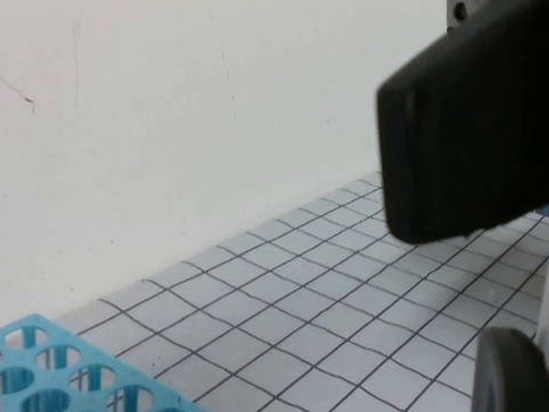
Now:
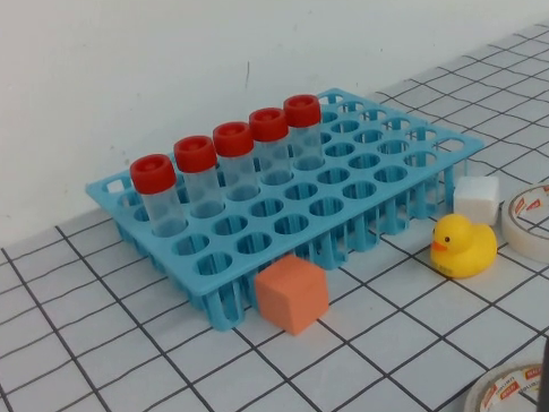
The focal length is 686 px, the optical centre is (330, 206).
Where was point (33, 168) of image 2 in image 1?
out of view
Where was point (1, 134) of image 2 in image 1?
out of view
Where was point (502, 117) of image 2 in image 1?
[273, 353]
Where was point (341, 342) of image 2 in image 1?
out of view
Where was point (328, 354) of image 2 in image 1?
out of view
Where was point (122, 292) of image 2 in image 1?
out of view
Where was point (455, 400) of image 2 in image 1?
out of view
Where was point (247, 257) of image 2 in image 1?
out of view
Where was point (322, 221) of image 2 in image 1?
out of view
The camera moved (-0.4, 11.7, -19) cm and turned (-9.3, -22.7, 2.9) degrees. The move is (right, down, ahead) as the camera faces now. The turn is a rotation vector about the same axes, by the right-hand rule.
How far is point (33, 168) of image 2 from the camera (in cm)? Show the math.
Same point in image 1: out of view, so can't triangulate
Depth ≈ 58.4 cm
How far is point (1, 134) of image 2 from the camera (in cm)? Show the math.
Same point in image 1: out of view, so can't triangulate
Depth ≈ 55.8 cm
